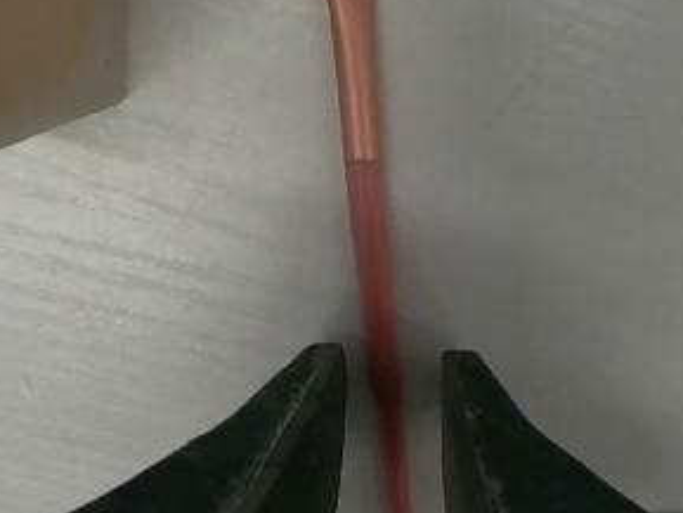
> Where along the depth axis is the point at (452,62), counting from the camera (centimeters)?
about 13.5 cm
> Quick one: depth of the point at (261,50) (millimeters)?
about 137 mm
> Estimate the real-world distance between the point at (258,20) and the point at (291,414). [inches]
about 2.3 in
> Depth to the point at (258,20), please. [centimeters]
about 13.5 cm
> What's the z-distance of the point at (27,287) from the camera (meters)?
about 0.150 m
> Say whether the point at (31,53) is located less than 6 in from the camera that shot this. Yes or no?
yes
